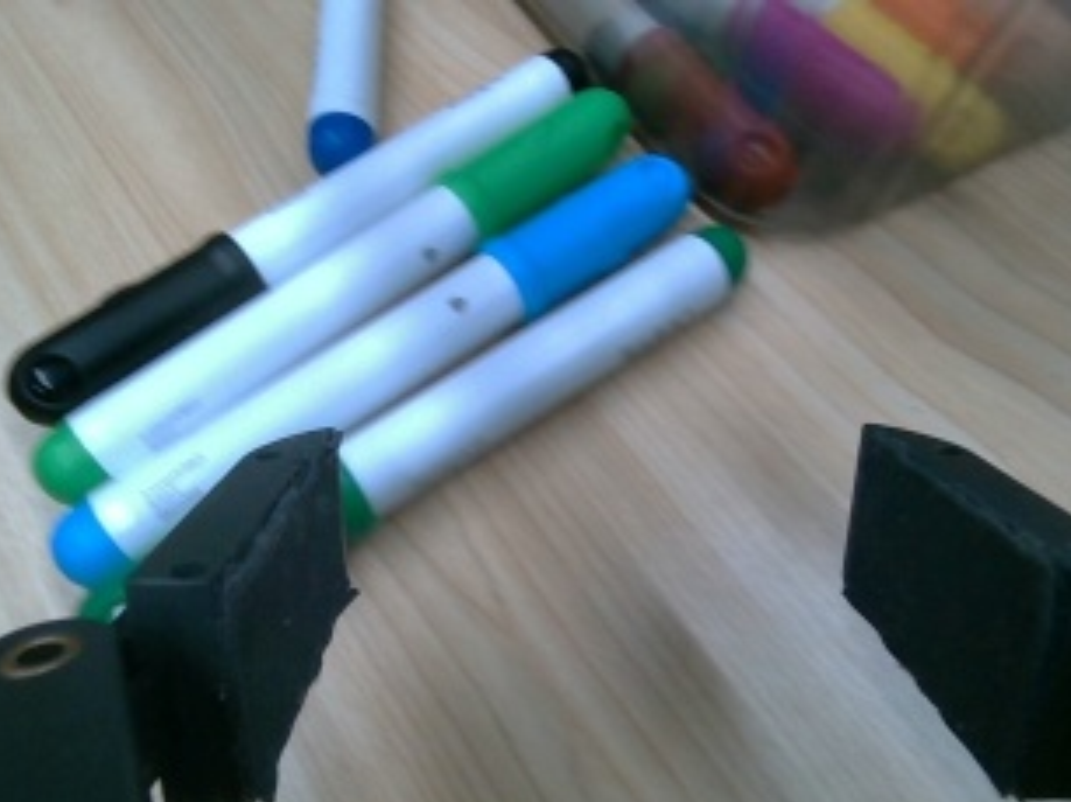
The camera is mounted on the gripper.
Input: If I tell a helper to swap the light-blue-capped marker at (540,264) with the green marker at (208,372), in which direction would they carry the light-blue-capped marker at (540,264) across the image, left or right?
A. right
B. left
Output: B
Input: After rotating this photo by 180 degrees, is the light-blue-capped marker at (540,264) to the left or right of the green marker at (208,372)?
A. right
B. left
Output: B
